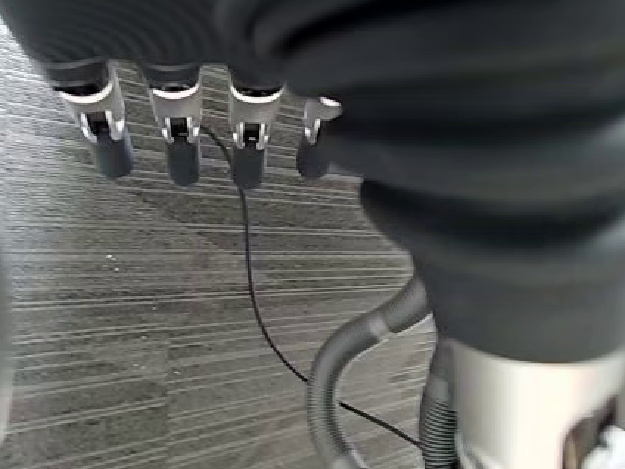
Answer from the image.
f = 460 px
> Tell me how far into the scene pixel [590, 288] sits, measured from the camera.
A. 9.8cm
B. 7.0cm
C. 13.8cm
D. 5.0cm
B.
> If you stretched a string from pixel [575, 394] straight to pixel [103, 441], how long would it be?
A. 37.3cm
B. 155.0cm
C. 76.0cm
C.
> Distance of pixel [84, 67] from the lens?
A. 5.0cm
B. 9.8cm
B.
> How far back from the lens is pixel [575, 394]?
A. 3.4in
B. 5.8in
A.
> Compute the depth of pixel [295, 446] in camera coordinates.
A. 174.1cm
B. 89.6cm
B.
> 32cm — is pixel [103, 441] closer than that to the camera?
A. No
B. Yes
A.
